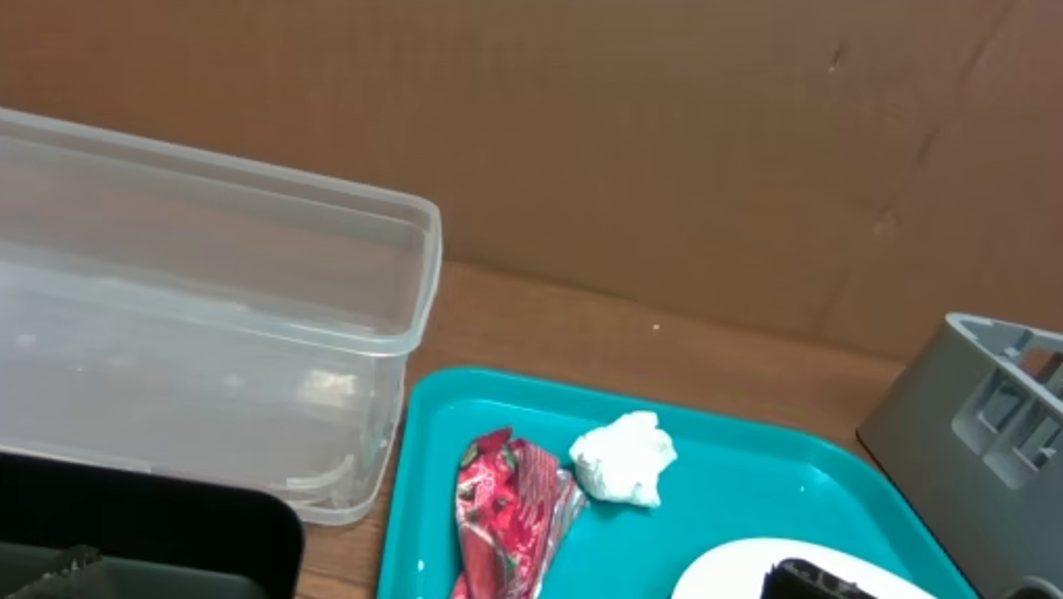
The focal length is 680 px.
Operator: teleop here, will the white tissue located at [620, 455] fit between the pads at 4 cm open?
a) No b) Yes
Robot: a)
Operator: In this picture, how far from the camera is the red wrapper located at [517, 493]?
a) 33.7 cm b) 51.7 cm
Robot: a)
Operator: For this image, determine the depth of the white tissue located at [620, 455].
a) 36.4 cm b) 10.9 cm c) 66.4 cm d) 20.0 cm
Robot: a)
